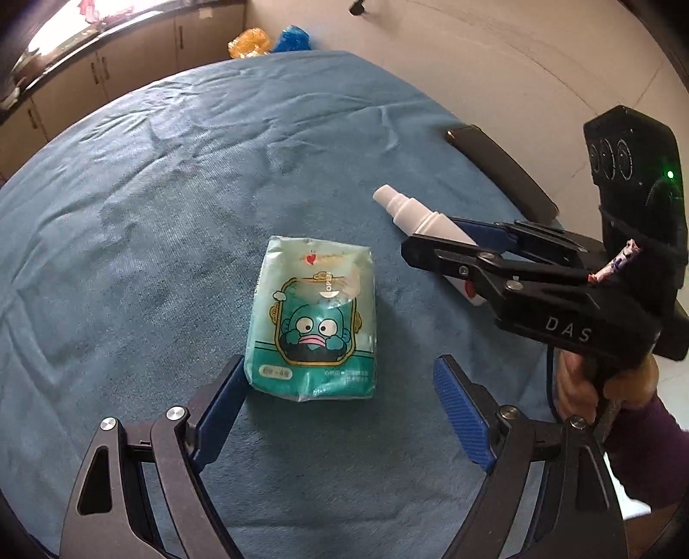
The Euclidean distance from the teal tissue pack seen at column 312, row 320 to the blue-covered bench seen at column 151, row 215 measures 5 inches.
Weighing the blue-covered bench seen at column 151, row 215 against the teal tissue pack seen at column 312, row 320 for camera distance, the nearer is the teal tissue pack.
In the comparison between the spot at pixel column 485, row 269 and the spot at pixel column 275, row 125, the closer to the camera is the spot at pixel column 485, row 269.
